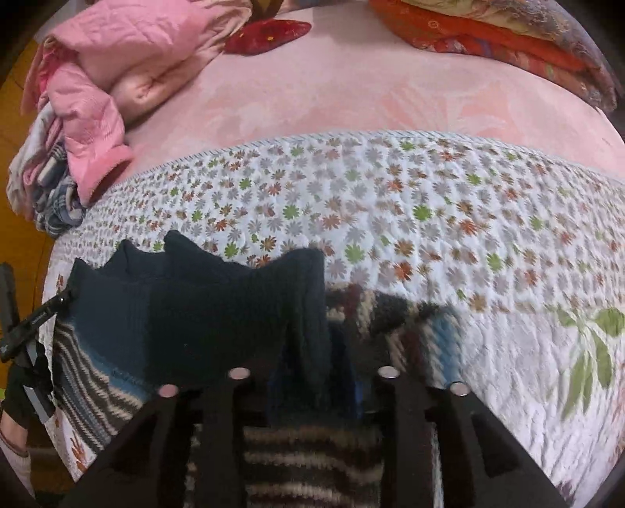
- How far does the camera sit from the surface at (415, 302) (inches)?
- Around 5.4 inches
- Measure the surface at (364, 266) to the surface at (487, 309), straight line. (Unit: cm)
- Around 8.8 centimetres
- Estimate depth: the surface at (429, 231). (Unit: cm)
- Around 14.9 centimetres
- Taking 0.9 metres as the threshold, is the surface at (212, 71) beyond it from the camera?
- No
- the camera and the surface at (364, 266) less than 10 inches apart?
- Yes
